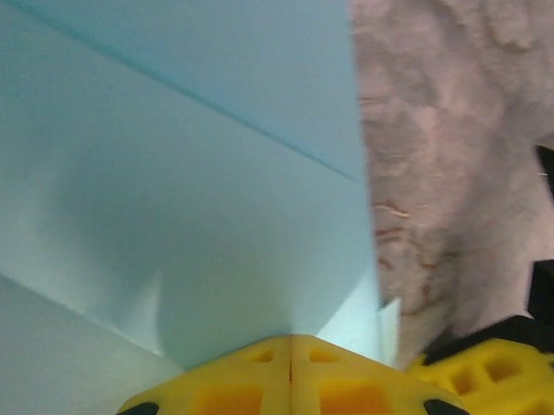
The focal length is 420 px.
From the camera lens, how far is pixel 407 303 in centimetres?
13.2

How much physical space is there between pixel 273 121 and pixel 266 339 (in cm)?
4.4

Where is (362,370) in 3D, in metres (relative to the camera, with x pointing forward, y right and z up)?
(0.073, 0.015, -0.028)

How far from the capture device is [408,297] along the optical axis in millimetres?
131

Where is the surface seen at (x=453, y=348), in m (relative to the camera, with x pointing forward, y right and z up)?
(0.140, 0.059, -0.047)

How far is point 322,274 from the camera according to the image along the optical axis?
0.101 meters

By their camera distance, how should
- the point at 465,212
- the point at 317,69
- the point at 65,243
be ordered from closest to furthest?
the point at 65,243 < the point at 317,69 < the point at 465,212

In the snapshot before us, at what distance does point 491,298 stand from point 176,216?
0.160 meters

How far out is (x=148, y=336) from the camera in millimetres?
74

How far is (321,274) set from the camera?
0.330 feet

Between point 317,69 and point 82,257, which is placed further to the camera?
point 317,69

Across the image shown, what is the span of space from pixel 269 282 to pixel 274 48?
0.047 metres

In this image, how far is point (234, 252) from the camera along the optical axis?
82mm

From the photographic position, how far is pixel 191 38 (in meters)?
0.066

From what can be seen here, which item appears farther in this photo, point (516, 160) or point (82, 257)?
point (516, 160)

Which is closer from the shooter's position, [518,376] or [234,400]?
[234,400]

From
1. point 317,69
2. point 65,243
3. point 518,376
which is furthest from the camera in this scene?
point 518,376

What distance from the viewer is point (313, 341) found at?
8.5cm

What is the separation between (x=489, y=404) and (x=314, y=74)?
103mm

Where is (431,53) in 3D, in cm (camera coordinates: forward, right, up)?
(10.9, 4.1, 4.0)

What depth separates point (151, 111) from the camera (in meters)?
0.064

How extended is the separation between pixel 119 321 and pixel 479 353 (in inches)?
4.51
